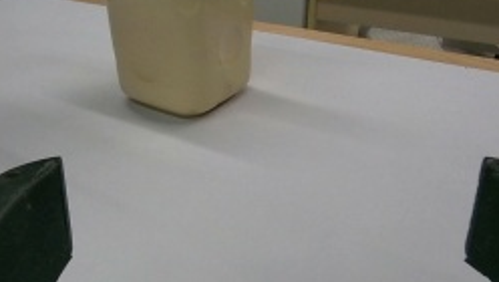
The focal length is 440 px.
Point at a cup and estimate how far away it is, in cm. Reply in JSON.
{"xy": [180, 21], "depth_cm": 26.5}
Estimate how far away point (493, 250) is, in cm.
8.0
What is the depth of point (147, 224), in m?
0.217
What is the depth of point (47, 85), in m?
0.364
